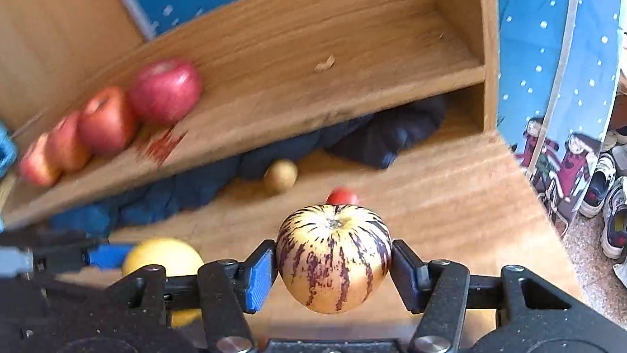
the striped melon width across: 43 mm.
